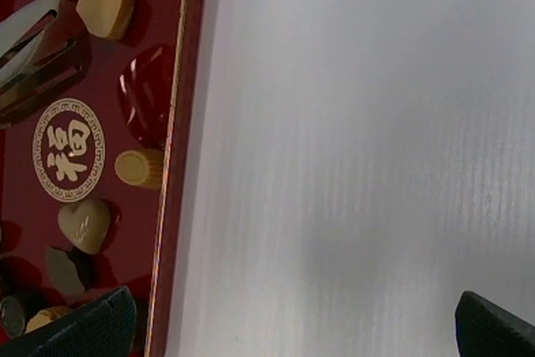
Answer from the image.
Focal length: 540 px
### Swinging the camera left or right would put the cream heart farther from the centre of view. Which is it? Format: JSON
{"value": "right"}

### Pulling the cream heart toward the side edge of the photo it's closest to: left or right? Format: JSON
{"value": "left"}

